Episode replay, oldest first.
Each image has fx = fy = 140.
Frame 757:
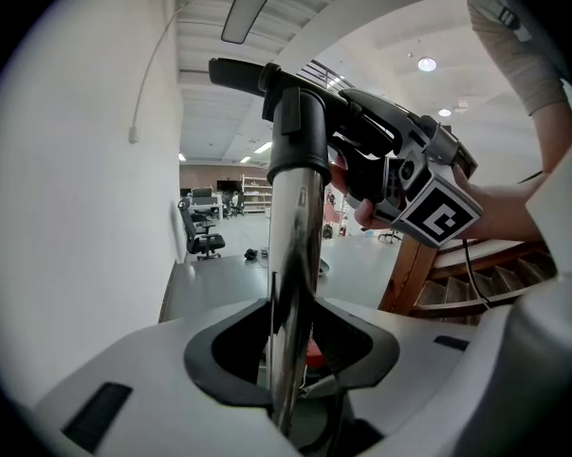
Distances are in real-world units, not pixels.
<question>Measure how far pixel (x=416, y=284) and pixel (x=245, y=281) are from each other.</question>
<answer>4.9 ft.</answer>
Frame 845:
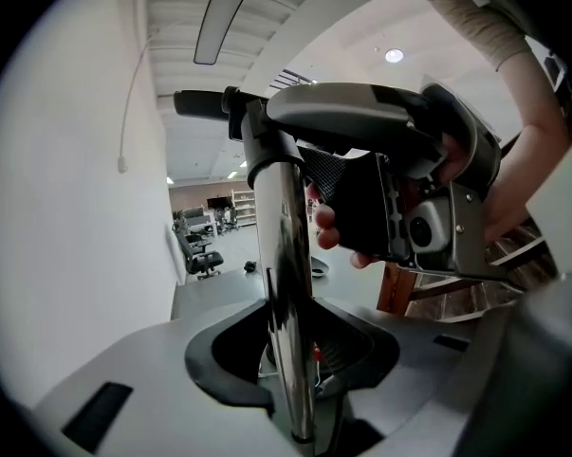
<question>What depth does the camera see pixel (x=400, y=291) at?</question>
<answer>1.8 ft.</answer>
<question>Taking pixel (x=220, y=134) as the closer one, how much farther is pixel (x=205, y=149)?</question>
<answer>1.9 ft.</answer>
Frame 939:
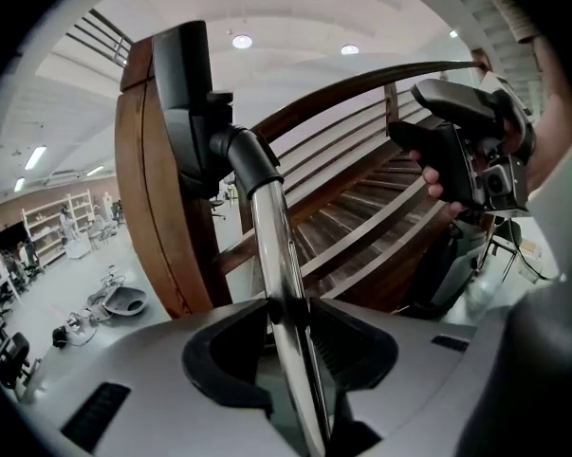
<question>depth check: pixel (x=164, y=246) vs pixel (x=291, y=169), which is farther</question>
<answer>Pixel (x=291, y=169).</answer>
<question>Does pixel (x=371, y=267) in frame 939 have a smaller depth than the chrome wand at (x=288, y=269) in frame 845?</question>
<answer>No.</answer>
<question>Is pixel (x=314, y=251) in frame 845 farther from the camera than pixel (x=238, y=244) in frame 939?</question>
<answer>Yes.</answer>
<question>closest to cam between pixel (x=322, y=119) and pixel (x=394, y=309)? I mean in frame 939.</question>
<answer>Pixel (x=394, y=309).</answer>
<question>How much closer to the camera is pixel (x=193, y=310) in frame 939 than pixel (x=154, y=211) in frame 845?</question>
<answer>3.4 ft.</answer>
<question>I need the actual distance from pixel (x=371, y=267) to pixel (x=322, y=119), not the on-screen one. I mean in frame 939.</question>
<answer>5.9 ft.</answer>
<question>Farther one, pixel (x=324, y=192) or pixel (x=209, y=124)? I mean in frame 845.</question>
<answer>Pixel (x=209, y=124).</answer>
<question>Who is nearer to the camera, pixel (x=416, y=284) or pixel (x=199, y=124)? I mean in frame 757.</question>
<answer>Pixel (x=416, y=284).</answer>
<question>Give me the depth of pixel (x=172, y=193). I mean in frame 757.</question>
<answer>5.8 ft.</answer>
